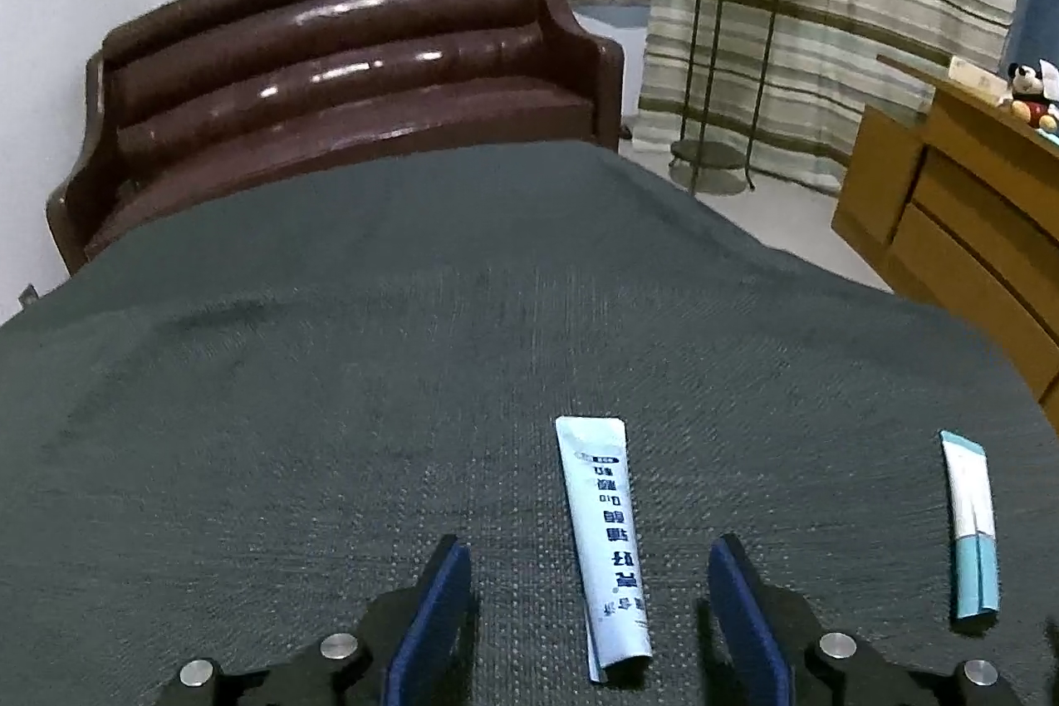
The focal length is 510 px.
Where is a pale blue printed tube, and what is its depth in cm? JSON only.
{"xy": [603, 542], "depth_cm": 13.6}
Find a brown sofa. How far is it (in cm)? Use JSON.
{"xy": [340, 90], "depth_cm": 129.7}
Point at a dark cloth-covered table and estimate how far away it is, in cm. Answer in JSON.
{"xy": [340, 380], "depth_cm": 18.0}
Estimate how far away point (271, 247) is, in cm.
27.8
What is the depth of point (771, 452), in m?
0.170
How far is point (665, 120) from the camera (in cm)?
178.7
